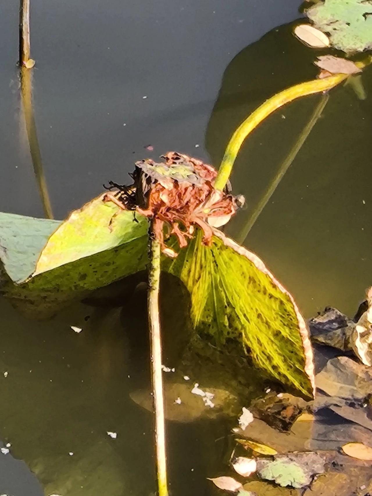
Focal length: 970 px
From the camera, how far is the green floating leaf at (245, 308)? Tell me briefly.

74.5 cm.

